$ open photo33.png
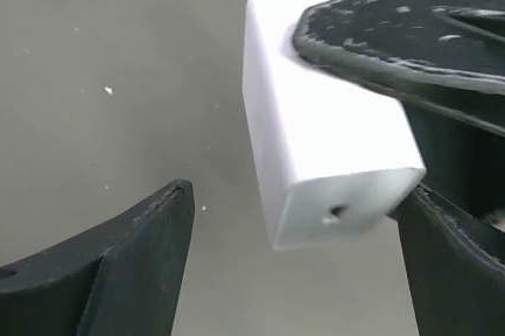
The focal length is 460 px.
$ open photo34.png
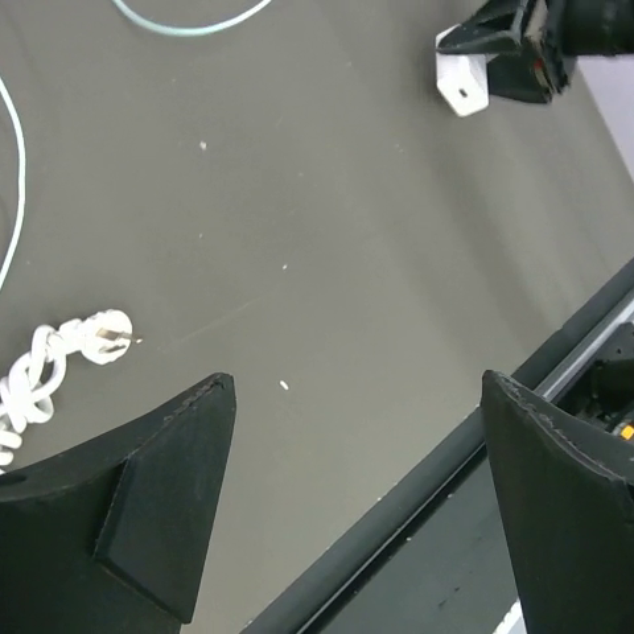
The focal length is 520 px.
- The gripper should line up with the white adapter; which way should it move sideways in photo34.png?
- right
